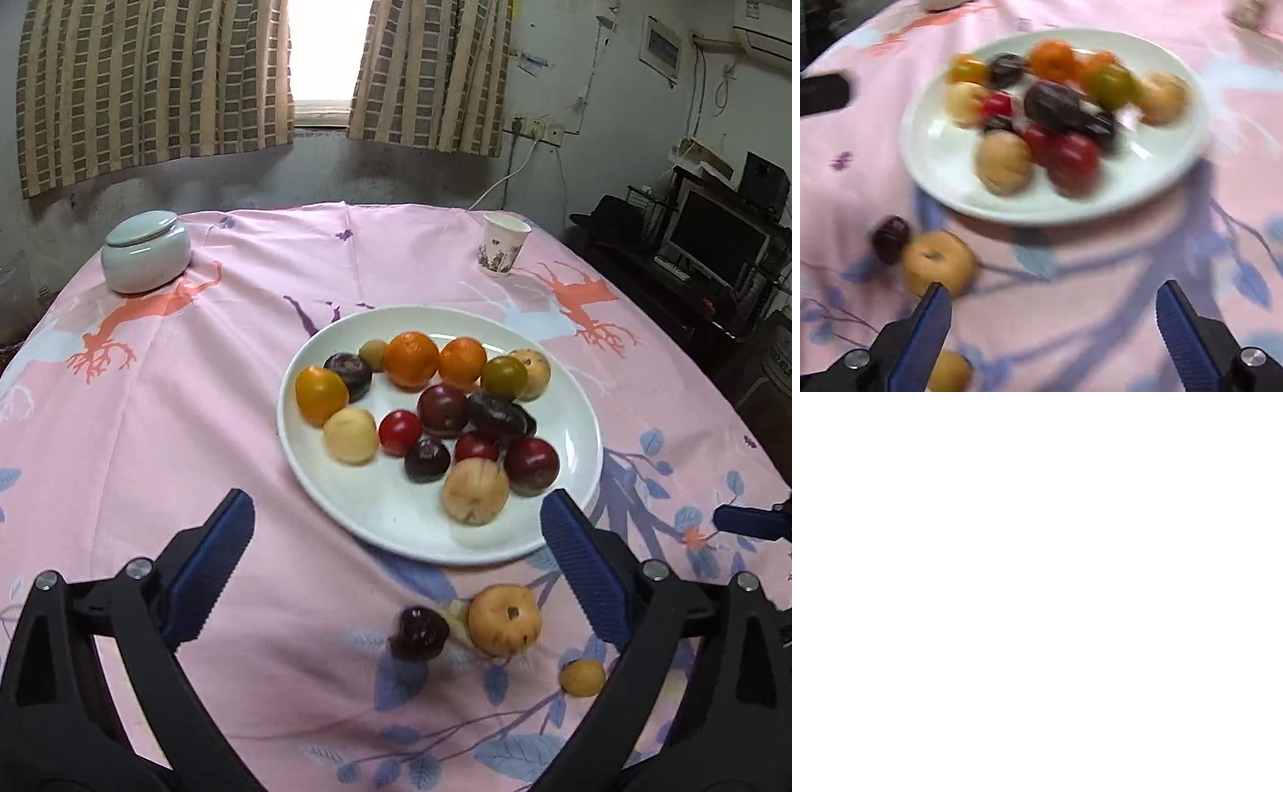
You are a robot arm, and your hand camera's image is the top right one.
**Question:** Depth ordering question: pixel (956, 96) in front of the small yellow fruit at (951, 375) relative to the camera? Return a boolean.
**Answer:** false

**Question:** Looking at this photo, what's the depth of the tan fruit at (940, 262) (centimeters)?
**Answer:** 20.2 centimeters

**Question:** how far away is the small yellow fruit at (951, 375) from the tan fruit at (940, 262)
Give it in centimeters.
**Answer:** 6.7 centimeters

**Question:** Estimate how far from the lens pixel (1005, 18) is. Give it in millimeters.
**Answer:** 480 millimeters

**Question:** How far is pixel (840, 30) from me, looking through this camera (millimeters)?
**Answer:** 1134 millimeters

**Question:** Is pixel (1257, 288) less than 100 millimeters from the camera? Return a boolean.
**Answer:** false

